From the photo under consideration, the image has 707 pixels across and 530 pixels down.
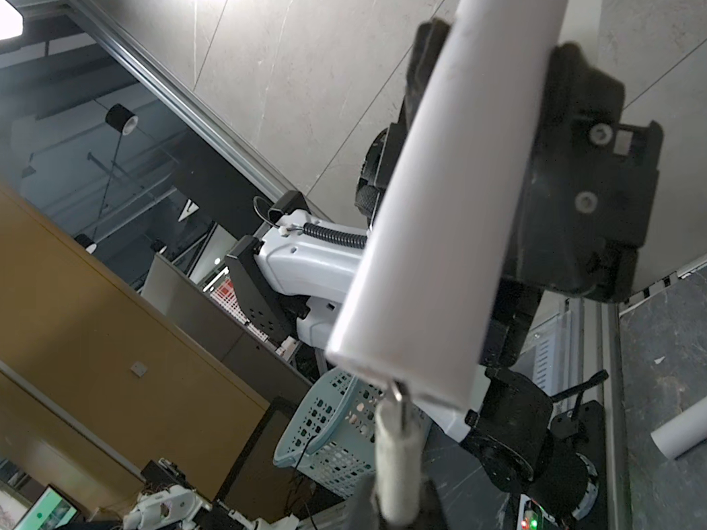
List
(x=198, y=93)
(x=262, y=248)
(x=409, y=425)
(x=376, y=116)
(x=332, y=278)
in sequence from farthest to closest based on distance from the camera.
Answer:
(x=198, y=93), (x=376, y=116), (x=262, y=248), (x=332, y=278), (x=409, y=425)

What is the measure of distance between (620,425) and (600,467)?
2.22 inches

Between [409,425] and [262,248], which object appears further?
[262,248]

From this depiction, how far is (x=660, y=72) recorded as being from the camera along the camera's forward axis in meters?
0.478

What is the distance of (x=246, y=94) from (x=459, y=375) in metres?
0.714

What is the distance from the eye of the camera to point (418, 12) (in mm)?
547

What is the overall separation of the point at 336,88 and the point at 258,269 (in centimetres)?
33.0

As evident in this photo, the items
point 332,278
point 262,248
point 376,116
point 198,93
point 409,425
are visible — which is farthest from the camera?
point 198,93

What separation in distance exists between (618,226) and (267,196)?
678 mm

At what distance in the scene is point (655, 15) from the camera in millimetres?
450

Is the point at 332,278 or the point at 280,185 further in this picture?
the point at 280,185

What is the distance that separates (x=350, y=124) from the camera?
66.8 centimetres

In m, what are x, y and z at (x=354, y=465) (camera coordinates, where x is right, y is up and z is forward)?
(0.007, -0.311, 0.782)

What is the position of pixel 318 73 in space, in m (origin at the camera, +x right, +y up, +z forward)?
(-0.048, 0.259, 0.648)

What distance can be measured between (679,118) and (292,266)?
0.478m

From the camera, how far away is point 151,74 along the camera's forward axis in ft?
2.432

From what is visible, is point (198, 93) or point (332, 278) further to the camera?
point (198, 93)

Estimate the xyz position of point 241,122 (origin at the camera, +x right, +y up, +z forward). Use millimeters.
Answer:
(-179, 218, 750)

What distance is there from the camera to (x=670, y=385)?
0.438 m

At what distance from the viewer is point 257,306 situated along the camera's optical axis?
459mm

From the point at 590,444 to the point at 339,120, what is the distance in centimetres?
51.3

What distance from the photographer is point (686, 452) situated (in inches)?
14.98

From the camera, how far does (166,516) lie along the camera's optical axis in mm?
822
